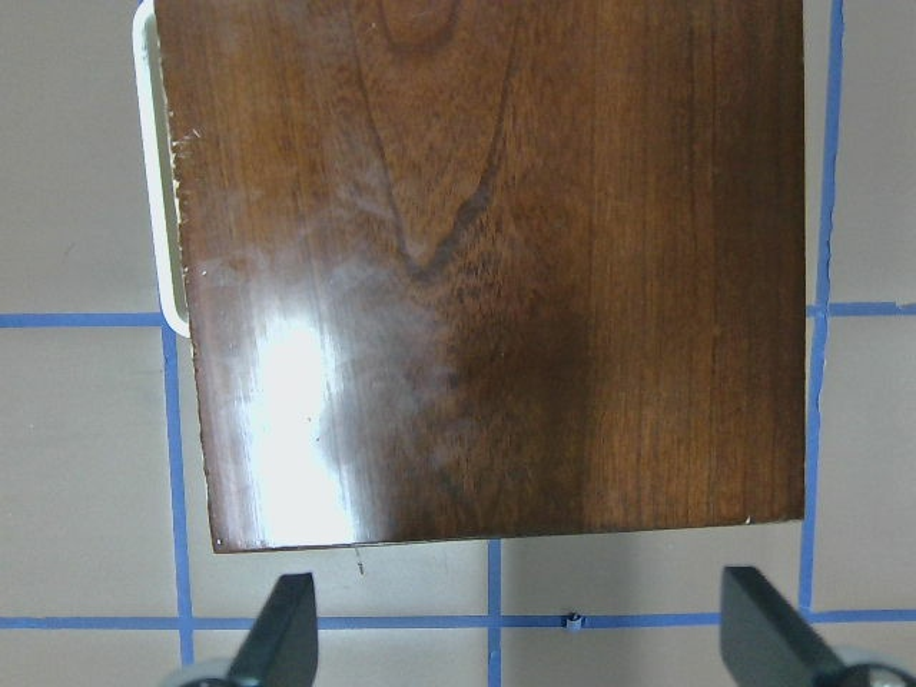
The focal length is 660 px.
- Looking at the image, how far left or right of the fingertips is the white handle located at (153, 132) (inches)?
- Left 6.5 inches
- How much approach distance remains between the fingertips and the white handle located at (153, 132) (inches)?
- 7.1 inches
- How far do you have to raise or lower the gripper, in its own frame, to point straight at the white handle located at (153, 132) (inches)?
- Up 5.6 inches
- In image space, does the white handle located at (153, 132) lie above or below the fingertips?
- Above
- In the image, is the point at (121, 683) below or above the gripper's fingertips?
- Below
